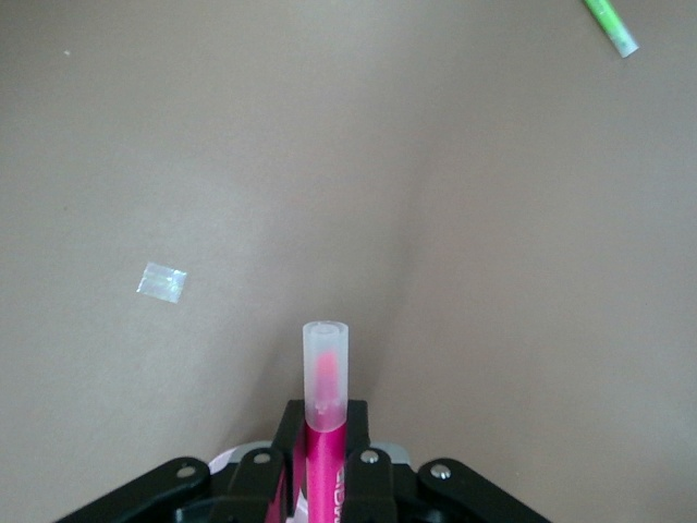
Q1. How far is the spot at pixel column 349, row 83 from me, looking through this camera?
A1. Roughly 0.384 m.

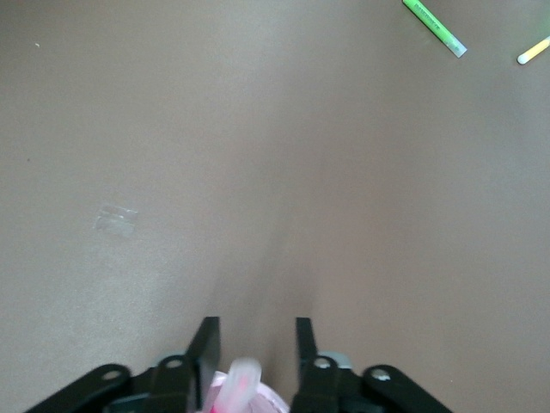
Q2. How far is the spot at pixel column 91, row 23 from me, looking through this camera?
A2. Roughly 0.343 m.

